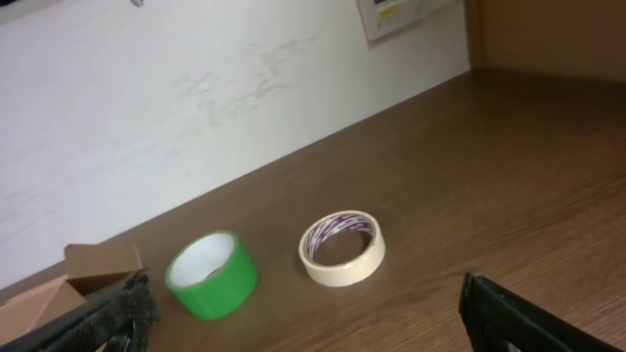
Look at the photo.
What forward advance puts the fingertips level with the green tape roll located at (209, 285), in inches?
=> 6.8 in.
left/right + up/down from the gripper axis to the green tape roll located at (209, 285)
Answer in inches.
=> Left by 4.0 in and down by 6.4 in.
